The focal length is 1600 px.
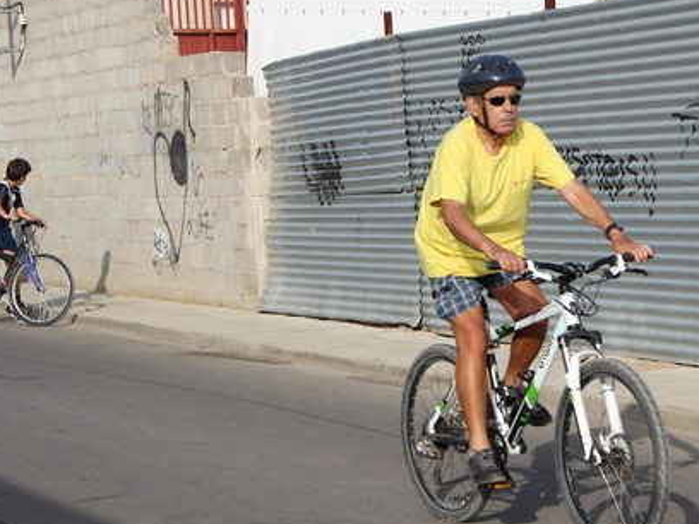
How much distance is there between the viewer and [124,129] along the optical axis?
19.8m

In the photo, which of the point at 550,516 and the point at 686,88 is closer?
the point at 550,516

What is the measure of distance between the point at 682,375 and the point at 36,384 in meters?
5.11

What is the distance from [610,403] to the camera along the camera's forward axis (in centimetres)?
625

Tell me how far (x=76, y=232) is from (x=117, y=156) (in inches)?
72.3

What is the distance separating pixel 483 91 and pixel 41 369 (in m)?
7.87

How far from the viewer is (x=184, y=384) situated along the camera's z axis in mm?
12595

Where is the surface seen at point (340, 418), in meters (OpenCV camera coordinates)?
(-0.06, 1.03, 10.51)

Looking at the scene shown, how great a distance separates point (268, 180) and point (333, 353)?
4173mm

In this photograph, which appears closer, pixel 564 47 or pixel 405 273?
pixel 564 47

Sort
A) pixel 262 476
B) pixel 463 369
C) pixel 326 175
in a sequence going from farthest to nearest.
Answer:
pixel 326 175 > pixel 262 476 > pixel 463 369

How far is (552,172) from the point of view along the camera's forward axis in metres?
6.94

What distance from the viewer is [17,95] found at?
22.6 metres

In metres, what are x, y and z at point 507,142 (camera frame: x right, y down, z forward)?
(0.69, -0.52, 6.92)

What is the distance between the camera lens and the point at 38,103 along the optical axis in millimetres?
22044

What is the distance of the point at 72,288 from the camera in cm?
1766

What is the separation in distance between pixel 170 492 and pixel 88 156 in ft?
43.1

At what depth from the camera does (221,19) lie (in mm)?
20587

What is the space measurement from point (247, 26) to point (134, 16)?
5.31 feet

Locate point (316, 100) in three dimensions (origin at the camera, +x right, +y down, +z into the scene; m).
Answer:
(-0.34, -1.62, 16.01)

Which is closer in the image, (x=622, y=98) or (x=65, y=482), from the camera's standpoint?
(x=65, y=482)

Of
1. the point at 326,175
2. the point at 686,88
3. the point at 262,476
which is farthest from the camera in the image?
the point at 326,175

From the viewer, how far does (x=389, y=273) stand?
1486 centimetres
